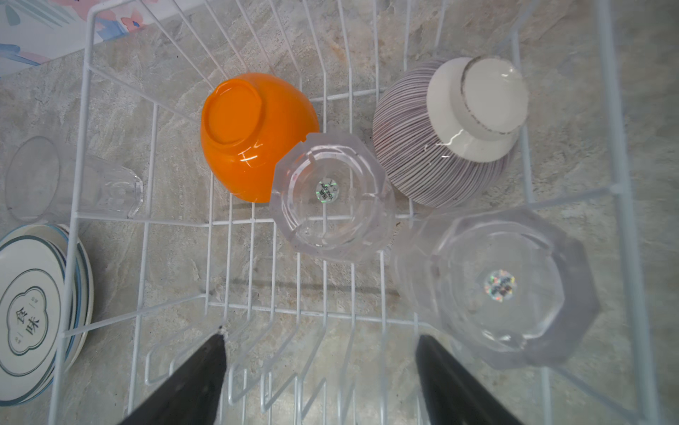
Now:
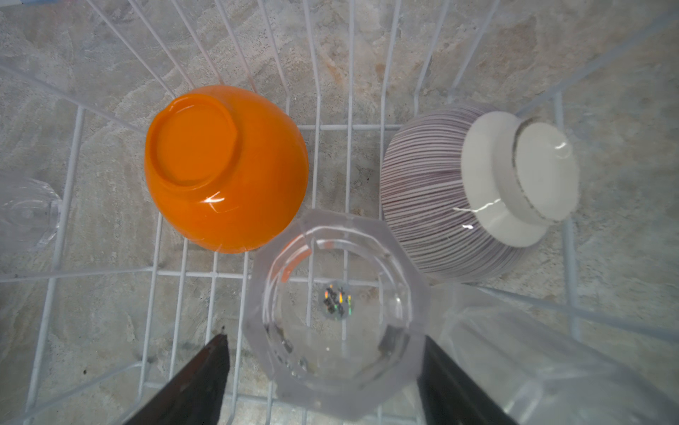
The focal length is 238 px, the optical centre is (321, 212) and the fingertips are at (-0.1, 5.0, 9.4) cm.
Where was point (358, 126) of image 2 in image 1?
[357, 92]
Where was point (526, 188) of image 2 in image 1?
[472, 109]
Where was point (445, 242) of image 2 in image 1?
[420, 165]
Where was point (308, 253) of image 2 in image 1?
[310, 167]
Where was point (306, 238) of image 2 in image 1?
[308, 155]
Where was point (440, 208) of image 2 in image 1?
[412, 137]
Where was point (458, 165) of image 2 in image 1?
[424, 102]
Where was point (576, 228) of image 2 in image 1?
[562, 158]
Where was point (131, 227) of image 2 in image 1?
[191, 196]
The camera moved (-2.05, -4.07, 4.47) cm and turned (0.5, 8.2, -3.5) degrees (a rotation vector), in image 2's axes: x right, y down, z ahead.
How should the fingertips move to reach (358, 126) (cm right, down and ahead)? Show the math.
Same point in image 1: (357, 92)
Lens distortion: small
Corrected for the turn = (357, 92) rotated by (-0.5, -8.2, 3.5) degrees = (330, 98)
Parallax in x = 330 - 358 = -28 px
Pixels from centre = 330 - 321 = 9 px
Depth = (focal length * move right - pixels from centre * move ahead) / parallax = (238 * (-2.05) - 9 * 4.47) / (-28) = (-487.9 - 40.23) / (-28) = -528.13 / (-28) = 18.9 cm
Right of the camera: about 2.9 cm
Down from the camera: about -6.4 cm
From the fingertips = (right, down, depth) - fingertips = (2.9, -6.4, 18.9) - (-0.1, 5.0, 9.4) = (3.0, -11.4, 9.5) cm
Would closing now pinch that exact spot? no
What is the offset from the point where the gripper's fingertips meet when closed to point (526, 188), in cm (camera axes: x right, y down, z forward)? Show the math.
Same point in image 1: (472, 109)
Lens distortion: small
Corrected for the turn = (472, 109) rotated by (-0.5, -8.2, 3.5) degrees = (433, 127)
Parallax in x = 433 - 526 = -93 px
Pixels from centre = 433 - 321 = 112 px
Depth = (focal length * move right - pixels from centre * move ahead) / parallax = (238 * (-2.05) - 112 * 4.47) / (-93) = (-487.9 - 500.64) / (-93) = -988.54 / (-93) = 10.6 cm
Right of the camera = (x - centre x) * depth / focal length = (526 - 321) * 10.6 / 238 = 9.1 cm
Down from the camera = (y - centre y) * depth / focal length = (188 - 212) * 10.6 / 238 = -1.1 cm
From the fingertips = (right, down, depth) - fingertips = (9.1, -1.1, 10.6) - (-0.1, 5.0, 9.4) = (9.2, -6.1, 1.2) cm
Would closing now pinch that exact spot? no
